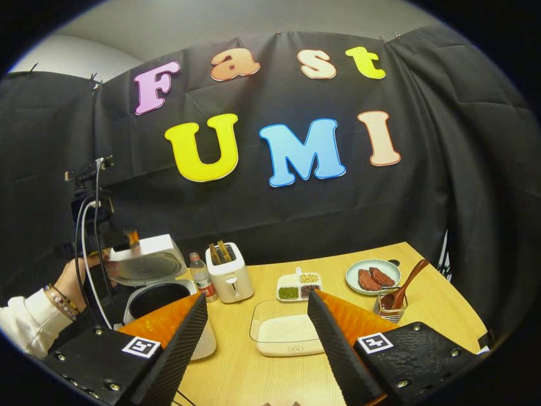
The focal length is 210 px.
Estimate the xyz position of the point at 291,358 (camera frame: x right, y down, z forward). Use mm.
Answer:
(62, 425, 352)

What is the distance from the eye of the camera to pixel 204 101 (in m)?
0.759

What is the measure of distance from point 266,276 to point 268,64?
1078 mm

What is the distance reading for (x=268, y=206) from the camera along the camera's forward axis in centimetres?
89.3

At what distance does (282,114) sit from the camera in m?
0.806

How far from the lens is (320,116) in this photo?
0.812m

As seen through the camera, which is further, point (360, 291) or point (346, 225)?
point (346, 225)

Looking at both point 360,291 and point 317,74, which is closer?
point 360,291

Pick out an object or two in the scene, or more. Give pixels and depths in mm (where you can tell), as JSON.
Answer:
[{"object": "toaster", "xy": [228, 273], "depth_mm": 577}, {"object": "wire chopstick holder", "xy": [387, 304]}, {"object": "small bottle", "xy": [199, 276], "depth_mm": 587}, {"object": "white rice cooker", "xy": [200, 347]}, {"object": "wooden spoon", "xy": [417, 270], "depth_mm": 388}]

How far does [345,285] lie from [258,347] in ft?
1.256

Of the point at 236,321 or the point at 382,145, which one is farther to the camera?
the point at 382,145

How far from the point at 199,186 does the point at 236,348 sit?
2.365 feet

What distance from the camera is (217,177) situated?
0.838m

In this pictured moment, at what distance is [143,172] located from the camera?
0.784m

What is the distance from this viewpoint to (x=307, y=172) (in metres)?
0.869

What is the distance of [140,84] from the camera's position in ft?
2.284

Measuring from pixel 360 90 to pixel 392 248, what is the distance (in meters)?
0.854

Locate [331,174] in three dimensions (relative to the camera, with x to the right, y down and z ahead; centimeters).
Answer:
(27.3, -14.7, 87.4)
